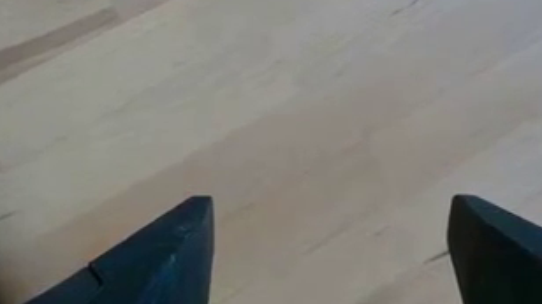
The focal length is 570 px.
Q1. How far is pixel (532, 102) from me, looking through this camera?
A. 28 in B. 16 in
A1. B

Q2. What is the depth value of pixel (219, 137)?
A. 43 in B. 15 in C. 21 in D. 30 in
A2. B

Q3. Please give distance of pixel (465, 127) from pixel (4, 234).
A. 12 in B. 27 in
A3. A

